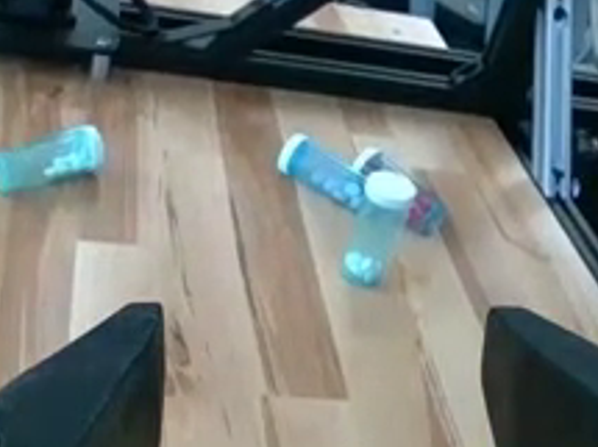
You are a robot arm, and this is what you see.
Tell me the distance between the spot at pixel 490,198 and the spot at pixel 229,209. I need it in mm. 188 millimeters
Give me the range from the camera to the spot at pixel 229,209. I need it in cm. 53.0 centimeters
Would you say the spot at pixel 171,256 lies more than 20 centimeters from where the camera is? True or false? True
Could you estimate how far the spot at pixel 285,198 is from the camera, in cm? 55.3 centimeters
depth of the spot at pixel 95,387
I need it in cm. 8.0 centimeters
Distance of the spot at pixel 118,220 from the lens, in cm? 49.5 centimeters
